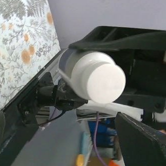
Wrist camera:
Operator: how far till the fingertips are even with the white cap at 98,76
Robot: roughly 0.040 metres
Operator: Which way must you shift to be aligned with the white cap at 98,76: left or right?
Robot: right
